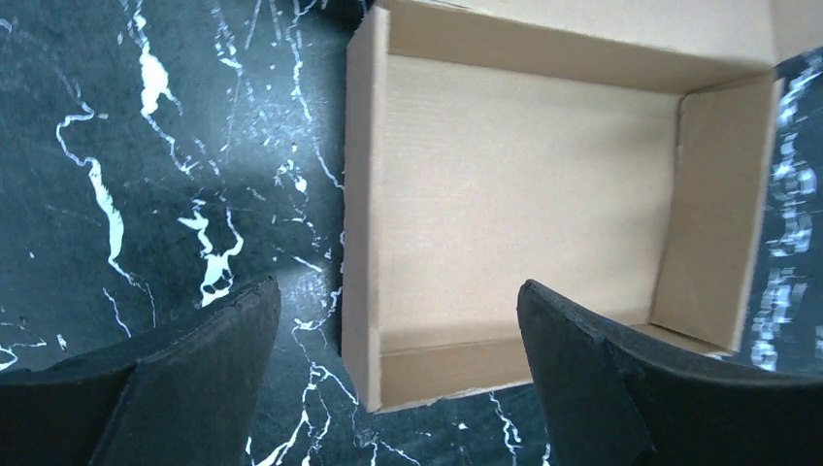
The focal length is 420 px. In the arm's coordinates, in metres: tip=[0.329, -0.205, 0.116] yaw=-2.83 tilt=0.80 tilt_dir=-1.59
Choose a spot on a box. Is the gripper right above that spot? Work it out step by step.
Box: pixel (561, 120)
Going straight down, the gripper lands at: (370, 266)
Error right in the image ≈ 0.147 m
Error up in the image ≈ 0.078 m
Image right, in the arm's axes = (cos(yaw), sin(yaw)) = (cos(-2.83), sin(-2.83)) = (-0.952, -0.307)
Image up, in the arm's axes = (-sin(yaw), cos(yaw)) = (0.307, -0.952)
Move = error right × image right + error up × image up = 0.147 × (-0.952, -0.307) + 0.078 × (0.307, -0.952) = (-0.116, -0.119) m
New position = tip + move = (0.329, -0.205) + (-0.116, -0.119) = (0.213, -0.324) m
Length of the move = √((-0.116)² + (-0.119)²) = 0.166 m
Lined up (within 0.02 m)? 0.166 ≥ 0.02, so no
